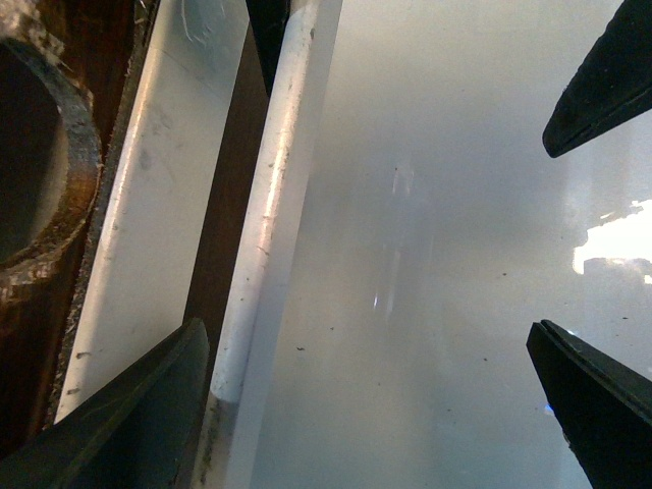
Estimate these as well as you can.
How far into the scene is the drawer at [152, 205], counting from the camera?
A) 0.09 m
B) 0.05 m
A)
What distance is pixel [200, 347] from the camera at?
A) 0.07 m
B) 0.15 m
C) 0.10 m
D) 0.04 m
C)
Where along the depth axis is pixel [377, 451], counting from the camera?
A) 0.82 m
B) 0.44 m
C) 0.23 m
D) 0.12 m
C)
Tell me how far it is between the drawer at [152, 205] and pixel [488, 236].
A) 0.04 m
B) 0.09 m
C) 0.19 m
C)
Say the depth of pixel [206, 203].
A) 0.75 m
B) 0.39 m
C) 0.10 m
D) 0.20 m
C)
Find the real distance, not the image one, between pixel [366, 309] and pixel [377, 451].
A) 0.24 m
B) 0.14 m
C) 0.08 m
C)
